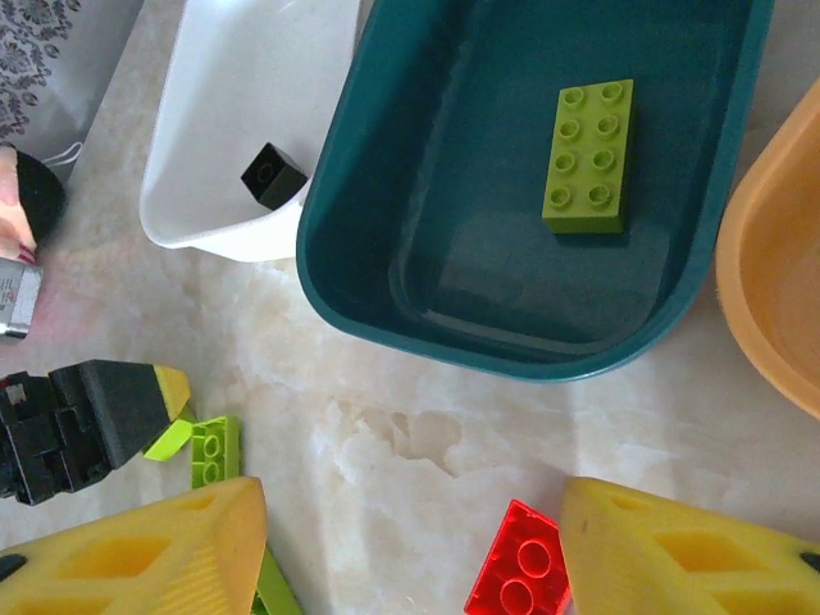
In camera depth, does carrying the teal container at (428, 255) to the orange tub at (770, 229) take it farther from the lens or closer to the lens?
Closer.

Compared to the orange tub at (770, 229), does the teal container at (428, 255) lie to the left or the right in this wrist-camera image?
Left.

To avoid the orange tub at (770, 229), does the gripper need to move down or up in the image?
Down.

